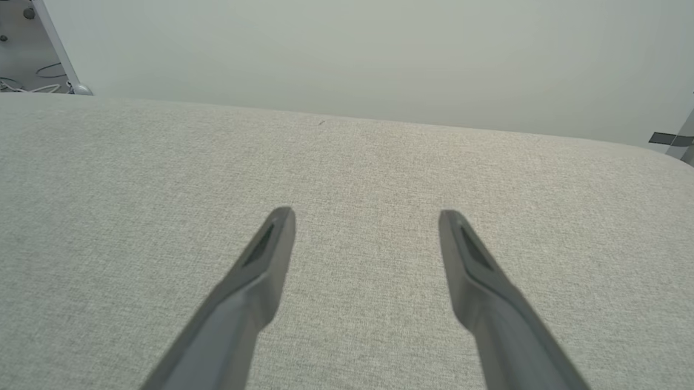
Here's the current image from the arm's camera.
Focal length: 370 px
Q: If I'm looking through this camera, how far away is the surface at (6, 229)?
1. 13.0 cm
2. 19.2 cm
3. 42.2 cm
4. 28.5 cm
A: 4. 28.5 cm
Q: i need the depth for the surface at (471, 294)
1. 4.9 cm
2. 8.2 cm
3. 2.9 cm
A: 2. 8.2 cm
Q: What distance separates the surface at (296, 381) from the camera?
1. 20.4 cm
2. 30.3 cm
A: 1. 20.4 cm
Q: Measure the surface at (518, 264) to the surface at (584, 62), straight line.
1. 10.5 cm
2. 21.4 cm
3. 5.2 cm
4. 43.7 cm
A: 4. 43.7 cm
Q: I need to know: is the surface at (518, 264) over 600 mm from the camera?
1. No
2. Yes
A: 1. No
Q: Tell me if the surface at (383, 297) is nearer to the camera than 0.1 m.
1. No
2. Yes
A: 1. No
